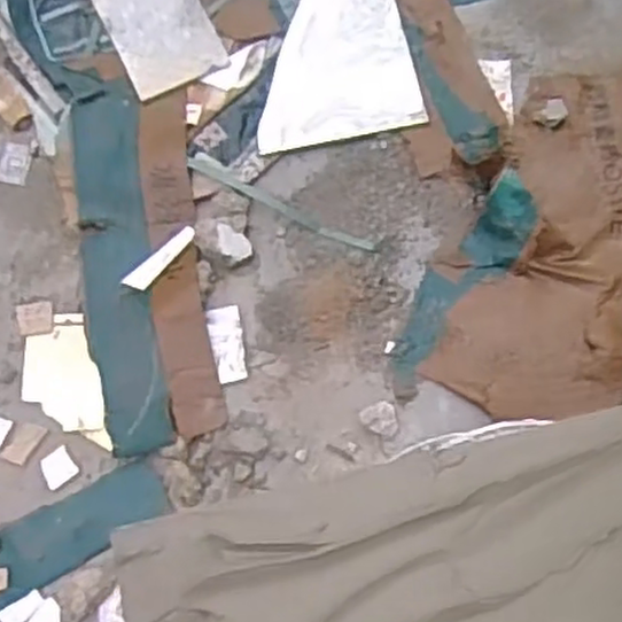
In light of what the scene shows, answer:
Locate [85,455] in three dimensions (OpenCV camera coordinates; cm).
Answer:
(-27.8, 17.9, 103.9)

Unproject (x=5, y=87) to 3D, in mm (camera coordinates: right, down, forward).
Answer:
(-415, -303, 1188)

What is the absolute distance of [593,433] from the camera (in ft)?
2.131

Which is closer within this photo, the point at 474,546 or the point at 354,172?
the point at 474,546

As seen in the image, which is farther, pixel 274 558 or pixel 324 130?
pixel 324 130

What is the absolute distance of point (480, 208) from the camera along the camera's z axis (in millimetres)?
1109

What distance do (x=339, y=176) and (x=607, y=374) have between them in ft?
1.474

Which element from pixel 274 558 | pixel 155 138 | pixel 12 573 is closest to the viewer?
pixel 274 558

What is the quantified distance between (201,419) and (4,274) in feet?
1.075

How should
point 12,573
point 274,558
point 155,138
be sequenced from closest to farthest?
point 274,558
point 12,573
point 155,138

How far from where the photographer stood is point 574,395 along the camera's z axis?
3.413ft

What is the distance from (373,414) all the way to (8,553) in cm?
47.1

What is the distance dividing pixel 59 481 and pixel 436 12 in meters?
0.813

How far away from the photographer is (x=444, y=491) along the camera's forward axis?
0.636 metres

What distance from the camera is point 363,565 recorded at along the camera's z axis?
61.9cm

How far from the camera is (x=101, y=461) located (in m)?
1.037

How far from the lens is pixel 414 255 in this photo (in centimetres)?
109.7

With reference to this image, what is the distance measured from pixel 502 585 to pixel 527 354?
48.6cm

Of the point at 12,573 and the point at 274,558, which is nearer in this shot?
the point at 274,558

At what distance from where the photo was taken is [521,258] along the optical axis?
3.472 feet

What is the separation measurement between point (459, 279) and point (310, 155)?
27.0 centimetres

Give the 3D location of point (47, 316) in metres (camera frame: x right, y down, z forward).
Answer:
(-0.337, 0.008, 1.095)

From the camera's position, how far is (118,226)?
111.2cm
